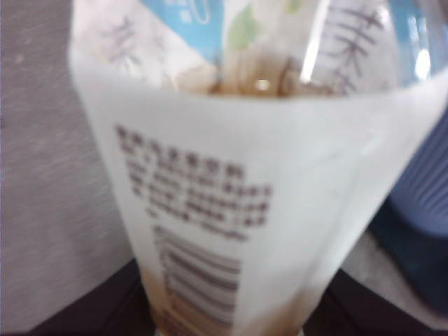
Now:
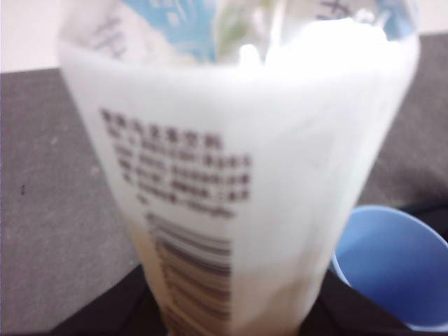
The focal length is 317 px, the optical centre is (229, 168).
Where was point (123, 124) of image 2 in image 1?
moved
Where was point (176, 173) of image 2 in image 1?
moved
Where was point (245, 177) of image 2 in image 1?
moved
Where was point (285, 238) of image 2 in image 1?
moved
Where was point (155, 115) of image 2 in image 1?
moved
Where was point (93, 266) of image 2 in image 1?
[101, 197]
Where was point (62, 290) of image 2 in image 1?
[71, 231]
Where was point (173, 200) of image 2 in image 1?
moved
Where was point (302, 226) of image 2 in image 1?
moved
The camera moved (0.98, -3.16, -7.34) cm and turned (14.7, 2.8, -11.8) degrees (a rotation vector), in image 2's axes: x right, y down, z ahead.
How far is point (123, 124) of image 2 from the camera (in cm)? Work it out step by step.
Same point in image 1: it moved, so can't triangulate
Depth by eye ~ 4.3 cm
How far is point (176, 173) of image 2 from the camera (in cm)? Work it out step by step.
Same point in image 1: it moved, so can't triangulate
Depth by eye ~ 4.2 cm
